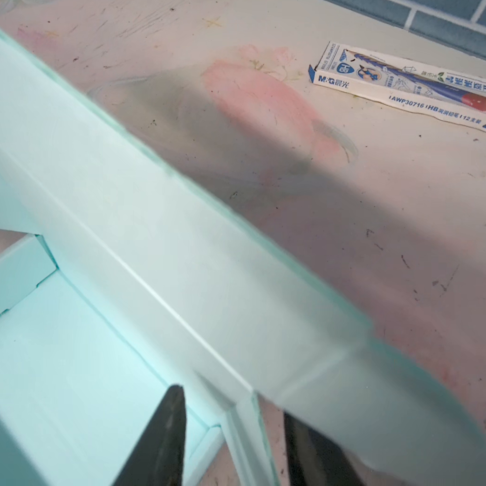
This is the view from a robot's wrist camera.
Question: how much distance between gripper fingers and the box at (x=469, y=100)
Options: 323 mm | 629 mm
Answer: 323 mm

